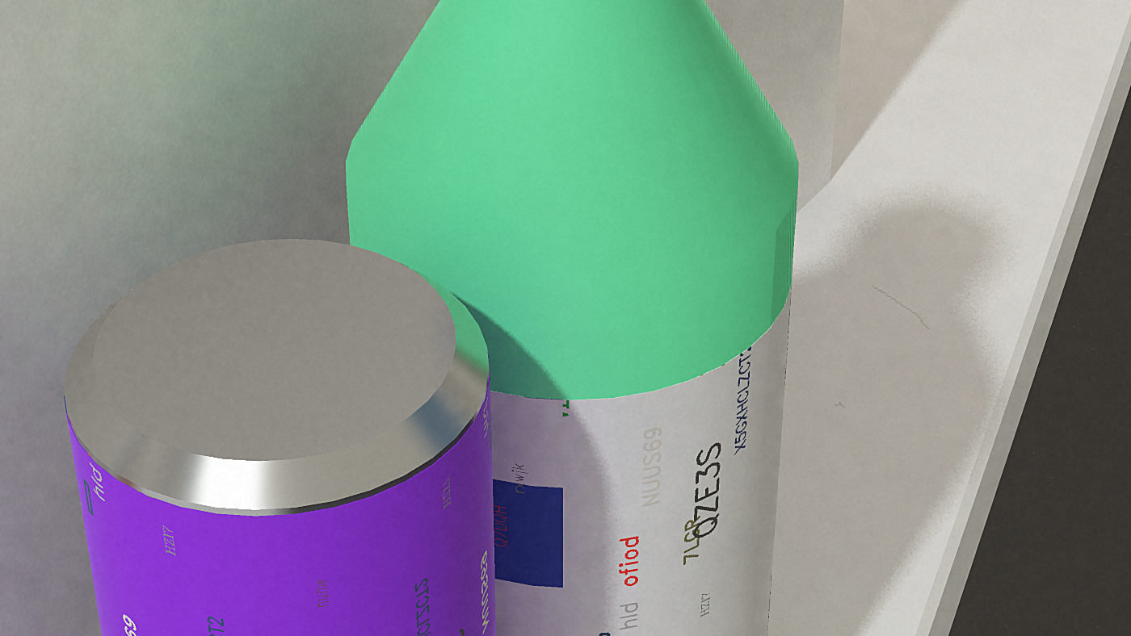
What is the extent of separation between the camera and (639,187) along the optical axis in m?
0.33

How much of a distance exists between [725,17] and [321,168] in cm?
13.2

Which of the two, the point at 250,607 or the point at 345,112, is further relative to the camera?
the point at 345,112

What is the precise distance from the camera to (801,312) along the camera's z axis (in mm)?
533

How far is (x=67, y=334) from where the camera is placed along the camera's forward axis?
352 mm

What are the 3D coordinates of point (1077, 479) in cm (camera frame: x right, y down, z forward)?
(34.4, 10.8, 165.4)

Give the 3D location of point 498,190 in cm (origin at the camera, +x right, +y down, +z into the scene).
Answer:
(-0.9, -1.7, 33.0)

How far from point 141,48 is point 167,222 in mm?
30

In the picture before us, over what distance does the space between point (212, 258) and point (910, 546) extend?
19.7 cm

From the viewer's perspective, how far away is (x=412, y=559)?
0.30 metres

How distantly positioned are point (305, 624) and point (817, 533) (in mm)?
195

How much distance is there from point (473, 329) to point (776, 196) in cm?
5.6

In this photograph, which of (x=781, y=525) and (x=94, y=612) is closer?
(x=94, y=612)

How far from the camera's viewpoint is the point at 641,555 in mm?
361

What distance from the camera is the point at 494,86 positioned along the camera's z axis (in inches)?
12.96

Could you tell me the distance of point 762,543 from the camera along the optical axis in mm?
383

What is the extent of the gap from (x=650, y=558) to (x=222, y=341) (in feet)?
0.28

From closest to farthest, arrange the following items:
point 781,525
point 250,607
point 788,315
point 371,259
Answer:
point 250,607
point 371,259
point 788,315
point 781,525

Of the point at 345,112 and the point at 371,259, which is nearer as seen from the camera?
the point at 371,259

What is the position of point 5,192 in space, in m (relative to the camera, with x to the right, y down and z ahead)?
(-0.075, -0.017, 0.330)

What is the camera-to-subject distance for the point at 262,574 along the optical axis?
294 millimetres

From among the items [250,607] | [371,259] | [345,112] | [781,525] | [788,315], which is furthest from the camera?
[781,525]

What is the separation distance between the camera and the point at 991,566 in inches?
62.43
